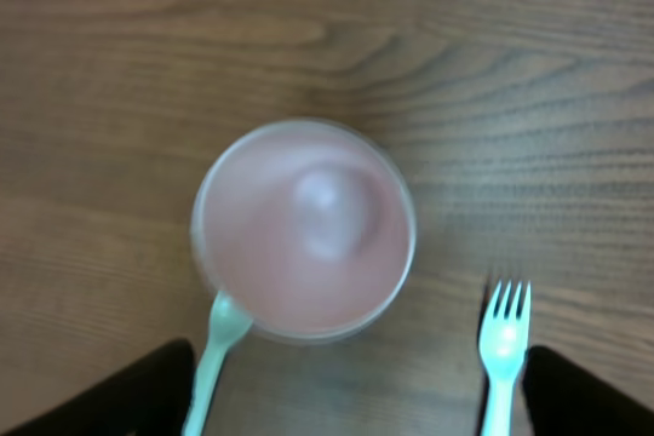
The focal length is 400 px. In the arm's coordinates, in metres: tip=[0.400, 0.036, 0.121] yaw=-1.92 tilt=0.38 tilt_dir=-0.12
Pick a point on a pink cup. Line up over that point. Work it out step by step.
Pink cup: pixel (303, 230)
Where the gripper would land: (380, 260)
Offset right in the image: about -0.040 m
Offset up in the image: about 0.017 m
Image right, in the arm's axes = (cos(yaw), sin(yaw)) = (cos(-1.92), sin(-1.92)) = (-0.342, -0.940)
Image up, in the arm's axes = (-sin(yaw), cos(yaw)) = (0.940, -0.342)
Move = offset right * image right + offset up * image up = -0.040 * (-0.342, -0.940) + 0.017 * (0.940, -0.342) = (0.030, 0.032) m
New position = tip + move = (0.400, 0.036) + (0.030, 0.032) = (0.430, 0.068) m
Length of the move = sqrt(0.030^2 + 0.032^2) = 0.044 m
Already lined up (within 0.02 m)? 0.044 >= 0.02, so no
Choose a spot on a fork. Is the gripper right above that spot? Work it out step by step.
Fork: pixel (504, 351)
Where the gripper would land: (380, 260)
Offset right in the image: about 0.067 m
Offset up in the image: about -0.047 m
Image right, in the arm's axes = (cos(yaw), sin(yaw)) = (cos(-1.92), sin(-1.92)) = (-0.342, -0.940)
Image up, in the arm's axes = (-sin(yaw), cos(yaw)) = (0.940, -0.342)
Move = offset right * image right + offset up * image up = 0.067 * (-0.342, -0.940) + (-0.047) * (0.940, -0.342) = (-0.067, -0.047) m
New position = tip + move = (0.400, 0.036) + (-0.067, -0.047) = (0.333, -0.011) m
Length of the move = sqrt((-0.067)^2 + (-0.047)^2) = 0.082 m
Lined up (within 0.02 m)? 0.082 >= 0.02, so no
